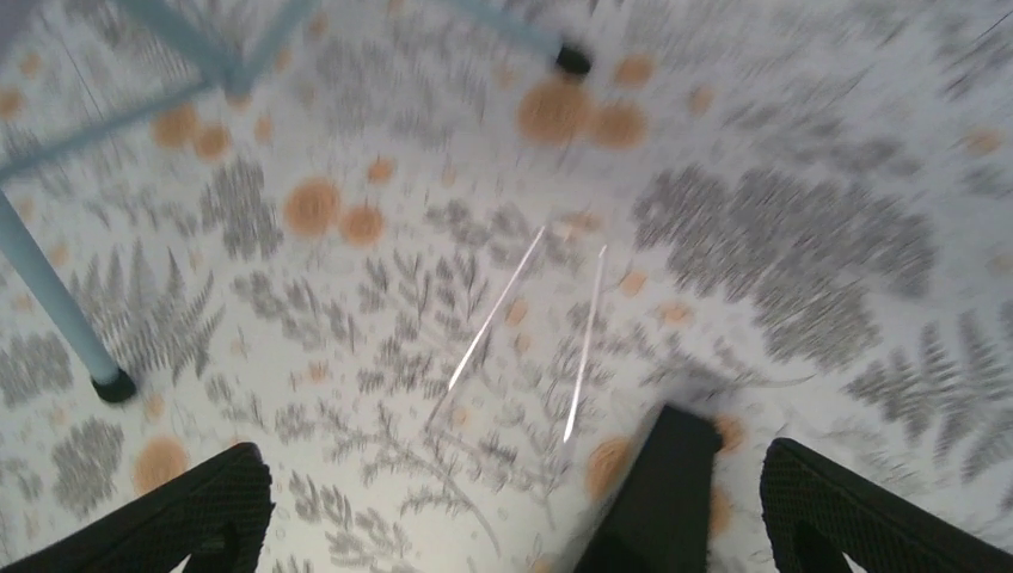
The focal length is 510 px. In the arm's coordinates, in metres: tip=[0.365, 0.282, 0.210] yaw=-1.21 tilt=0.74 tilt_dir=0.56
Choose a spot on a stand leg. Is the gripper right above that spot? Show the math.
Stand leg: at (110, 381)
Spot straight below the gripper: (586, 449)
Gap right in the image ≈ -0.295 m
Gap up in the image ≈ 0.039 m
Image right, in the arm's axes = (cos(yaw), sin(yaw)) = (cos(-1.21), sin(-1.21)) = (0.353, -0.936)
Image up, in the arm's axes = (-sin(yaw), cos(yaw)) = (0.936, 0.353)
Move = gap right × image right + gap up × image up = -0.295 × (0.353, -0.936) + 0.039 × (0.936, 0.353) = (-0.068, 0.290) m
Goal = tip + move = (0.365, 0.282) + (-0.068, 0.290) = (0.297, 0.572) m
Distance to move = √((-0.068)² + 0.290²) = 0.298 m
Lined up (within 0.02 m)? 0.298 ≥ 0.02, so no
